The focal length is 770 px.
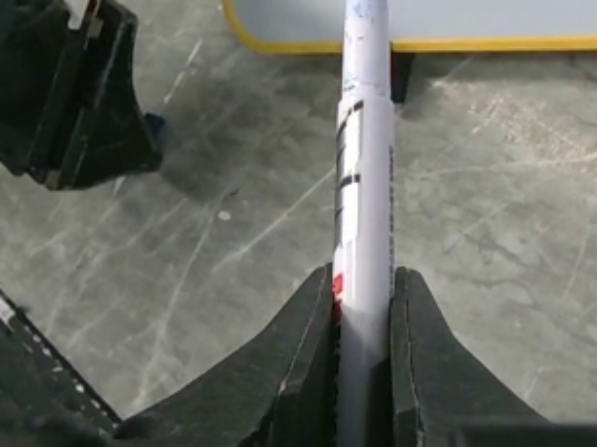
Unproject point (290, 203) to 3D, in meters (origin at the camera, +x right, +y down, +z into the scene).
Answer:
(-0.003, -0.011, 0.424)

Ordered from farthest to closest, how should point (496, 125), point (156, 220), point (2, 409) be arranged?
point (2, 409), point (156, 220), point (496, 125)

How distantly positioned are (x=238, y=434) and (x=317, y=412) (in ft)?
0.113

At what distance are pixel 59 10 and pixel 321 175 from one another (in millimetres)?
152

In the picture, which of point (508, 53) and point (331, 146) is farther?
point (331, 146)

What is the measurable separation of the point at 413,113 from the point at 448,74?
0.027 meters

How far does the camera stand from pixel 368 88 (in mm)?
131

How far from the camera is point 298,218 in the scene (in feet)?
1.376

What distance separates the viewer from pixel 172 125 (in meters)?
0.481

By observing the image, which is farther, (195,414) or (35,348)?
(35,348)

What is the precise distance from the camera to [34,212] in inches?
21.04

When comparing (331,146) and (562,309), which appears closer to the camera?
(562,309)

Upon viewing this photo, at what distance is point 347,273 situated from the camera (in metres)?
0.123

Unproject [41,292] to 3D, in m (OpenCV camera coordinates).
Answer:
(-0.164, 0.044, 0.517)

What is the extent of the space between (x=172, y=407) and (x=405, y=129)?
1.044ft

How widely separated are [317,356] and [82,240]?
0.419 meters

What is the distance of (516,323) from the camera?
0.345 metres

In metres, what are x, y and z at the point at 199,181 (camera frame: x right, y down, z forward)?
(-0.057, -0.025, 0.461)

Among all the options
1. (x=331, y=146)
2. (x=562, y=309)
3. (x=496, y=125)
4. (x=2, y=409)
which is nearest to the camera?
(x=562, y=309)

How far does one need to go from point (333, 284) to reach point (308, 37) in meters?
0.286

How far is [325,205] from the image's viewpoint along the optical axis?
0.411 meters

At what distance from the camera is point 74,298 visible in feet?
1.641

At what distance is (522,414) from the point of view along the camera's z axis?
0.267 feet
